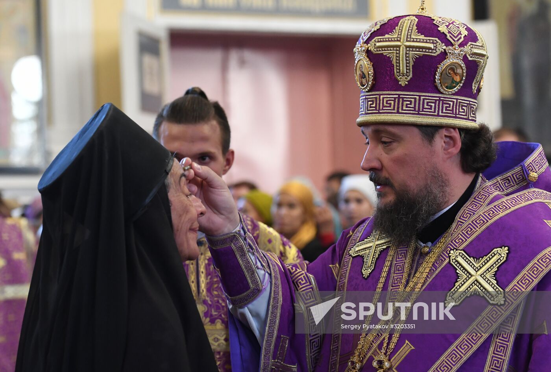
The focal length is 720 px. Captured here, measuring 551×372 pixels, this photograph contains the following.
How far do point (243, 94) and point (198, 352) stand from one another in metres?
8.44

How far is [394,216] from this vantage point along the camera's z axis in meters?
2.44

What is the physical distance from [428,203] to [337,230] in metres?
4.21

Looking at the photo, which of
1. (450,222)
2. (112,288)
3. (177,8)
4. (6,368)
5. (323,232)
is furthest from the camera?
(177,8)

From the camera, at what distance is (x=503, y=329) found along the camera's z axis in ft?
7.22

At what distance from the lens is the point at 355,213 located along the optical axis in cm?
609

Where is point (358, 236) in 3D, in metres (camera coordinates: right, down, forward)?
(0.31, 0.19, 2.68)

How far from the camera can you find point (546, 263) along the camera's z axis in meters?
2.20

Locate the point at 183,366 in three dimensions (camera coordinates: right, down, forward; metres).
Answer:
(-0.23, 0.45, 1.78)

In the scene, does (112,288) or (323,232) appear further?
(323,232)

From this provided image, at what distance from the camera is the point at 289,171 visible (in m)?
10.4

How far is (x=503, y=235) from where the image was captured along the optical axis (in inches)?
91.4

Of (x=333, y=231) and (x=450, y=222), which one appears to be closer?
(x=450, y=222)

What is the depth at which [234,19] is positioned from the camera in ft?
28.8

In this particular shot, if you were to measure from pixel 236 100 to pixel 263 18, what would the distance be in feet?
5.17

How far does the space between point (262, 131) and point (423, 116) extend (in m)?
7.90

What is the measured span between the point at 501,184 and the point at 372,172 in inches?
19.0

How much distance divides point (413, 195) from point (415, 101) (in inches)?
12.5

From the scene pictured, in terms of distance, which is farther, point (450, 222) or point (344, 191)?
point (344, 191)

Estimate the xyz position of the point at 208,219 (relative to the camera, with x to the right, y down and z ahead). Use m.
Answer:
(-0.23, 0.11, 2.43)

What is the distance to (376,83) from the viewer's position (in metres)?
2.50

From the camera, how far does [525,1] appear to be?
9.37 meters

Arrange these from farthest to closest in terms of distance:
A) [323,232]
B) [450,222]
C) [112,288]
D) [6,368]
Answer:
[323,232], [6,368], [450,222], [112,288]
